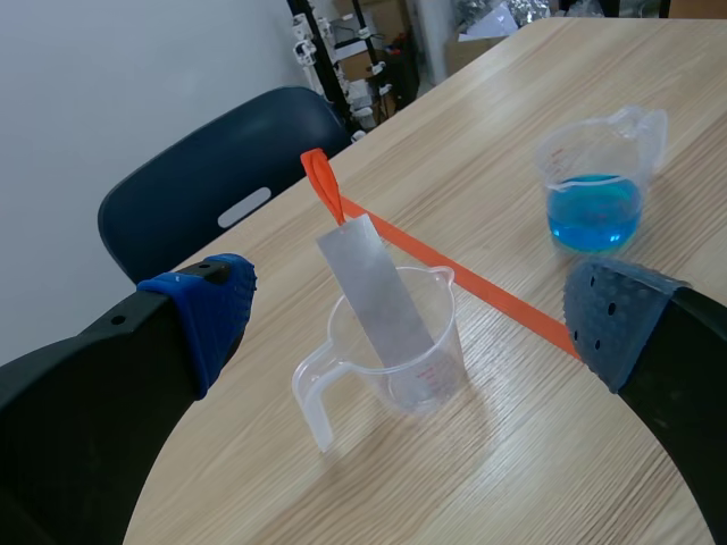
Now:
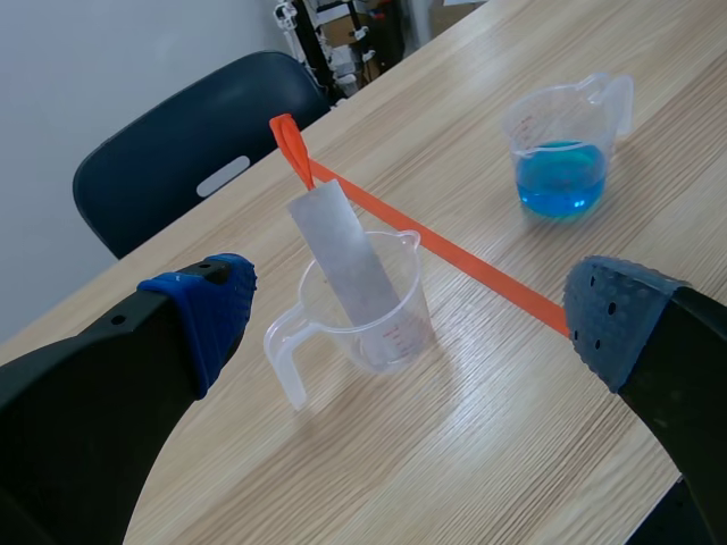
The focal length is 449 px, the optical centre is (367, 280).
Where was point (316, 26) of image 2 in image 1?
[334, 62]
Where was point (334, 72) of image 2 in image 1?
[351, 105]
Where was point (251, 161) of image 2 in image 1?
[273, 193]
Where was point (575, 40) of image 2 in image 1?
[598, 74]
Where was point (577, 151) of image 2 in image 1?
[612, 185]
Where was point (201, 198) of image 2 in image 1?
[223, 229]
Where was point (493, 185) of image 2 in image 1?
[522, 218]
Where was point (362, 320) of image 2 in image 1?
[394, 360]
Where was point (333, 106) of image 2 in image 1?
[352, 138]
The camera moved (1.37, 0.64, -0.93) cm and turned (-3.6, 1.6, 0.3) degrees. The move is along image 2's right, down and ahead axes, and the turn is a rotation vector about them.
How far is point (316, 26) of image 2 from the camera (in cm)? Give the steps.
Match in image 1: (334, 62)
Lens distortion: small
Without the rotation = (334, 62) rotated by (3.6, -1.6, -0.3) degrees = (319, 26)
Parallax in x = 319 - 316 = 3 px, too small to triangulate
Depth by eye: about 194.9 cm
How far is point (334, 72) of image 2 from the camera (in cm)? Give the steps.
Match in image 1: (351, 105)
Lens distortion: small
Without the rotation = (351, 105) rotated by (3.6, -1.6, -0.3) degrees = (337, 71)
Parallax in x = 337 - 334 = 3 px, too small to triangulate
Depth by eye: about 208.8 cm
